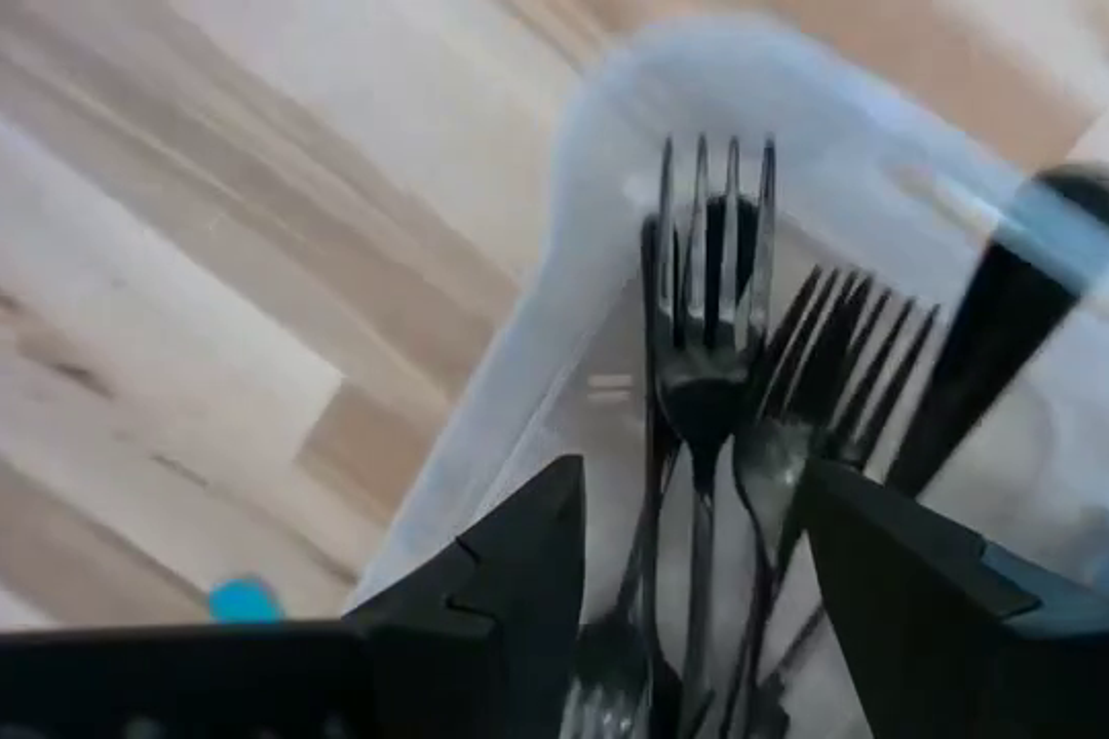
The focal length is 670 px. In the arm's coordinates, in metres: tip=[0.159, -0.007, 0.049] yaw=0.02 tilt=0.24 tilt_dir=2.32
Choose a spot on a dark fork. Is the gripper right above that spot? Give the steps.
Dark fork: at (711, 325)
Going straight down, the gripper lands at: (728, 407)
Error right in the picture: about -0.005 m
Error up in the picture: about 0.020 m
Picture right, in the arm's axes = (cos(yaw), sin(yaw)) = (cos(0.02), sin(0.02)) = (1.000, 0.020)
Picture up, in the arm's axes = (-sin(yaw), cos(yaw)) = (-0.020, 1.000)
Move = error right * picture right + error up * picture up = -0.005 * (1.000, 0.020) + 0.020 * (-0.020, 1.000) = (-0.005, 0.020) m
Goal = tip + move = (0.159, -0.007) + (-0.005, 0.020) = (0.154, 0.013) m
Length of the move = sqrt((-0.005)^2 + 0.020^2) = 0.021 m
Lined up (within 0.02 m)? 0.021 >= 0.02, so no
